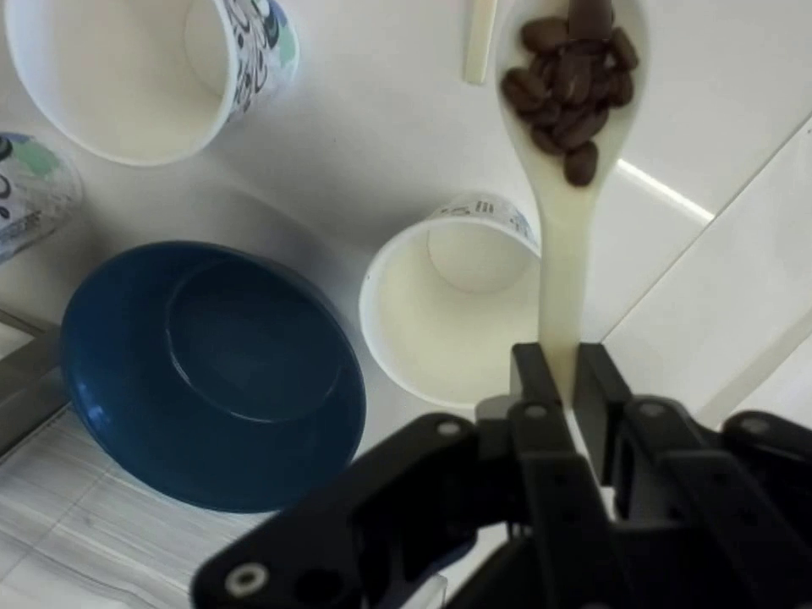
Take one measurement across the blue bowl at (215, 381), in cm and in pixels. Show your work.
Actual span: about 15.2 cm
Edge pixels: (176, 497), (248, 257)
Span in pixels = sqrt((248 - 176)^2 + (497 - 257)^2) = 251 px
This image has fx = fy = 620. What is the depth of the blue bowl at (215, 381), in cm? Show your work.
Depth = focal length * actual span / span in pixels = 620 * 15.2 / 251 = 37.5 cm
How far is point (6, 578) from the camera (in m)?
0.343
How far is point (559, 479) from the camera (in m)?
0.098
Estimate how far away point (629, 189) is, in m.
0.343
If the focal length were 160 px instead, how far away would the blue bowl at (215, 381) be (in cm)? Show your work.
Depth = focal length * actual span / span in pixels = 160 * 15.2 / 251 = 9.7 cm
